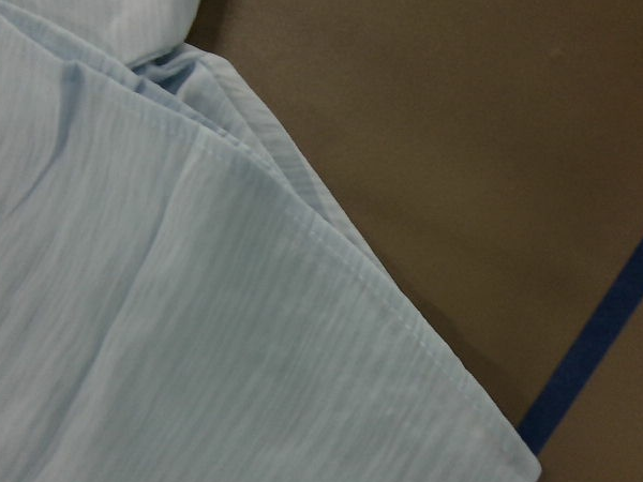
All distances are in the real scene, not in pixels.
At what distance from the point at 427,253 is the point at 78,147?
0.13 m

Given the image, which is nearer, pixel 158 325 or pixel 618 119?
pixel 618 119

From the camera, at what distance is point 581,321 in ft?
0.51

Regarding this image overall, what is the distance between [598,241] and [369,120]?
3.30 inches

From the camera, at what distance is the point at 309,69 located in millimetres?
173

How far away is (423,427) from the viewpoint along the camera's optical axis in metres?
0.16

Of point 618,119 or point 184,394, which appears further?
point 184,394

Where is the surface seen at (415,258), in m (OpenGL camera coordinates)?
(0.032, -0.006, -0.166)

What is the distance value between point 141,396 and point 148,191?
0.239 ft

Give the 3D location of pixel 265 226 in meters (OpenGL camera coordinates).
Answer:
(-0.019, 0.005, -0.172)

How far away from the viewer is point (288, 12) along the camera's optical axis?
0.17 m

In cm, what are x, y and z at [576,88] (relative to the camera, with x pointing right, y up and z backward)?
(8.1, 4.9, -15.6)

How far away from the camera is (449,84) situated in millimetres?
164

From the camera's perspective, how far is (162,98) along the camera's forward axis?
17.1 cm

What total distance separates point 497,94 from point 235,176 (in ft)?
0.30

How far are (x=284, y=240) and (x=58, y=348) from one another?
9.4 cm

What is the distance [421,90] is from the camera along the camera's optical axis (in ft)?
0.55

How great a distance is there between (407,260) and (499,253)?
3.0 centimetres

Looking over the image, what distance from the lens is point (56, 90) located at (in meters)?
0.18

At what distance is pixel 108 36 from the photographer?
178 millimetres
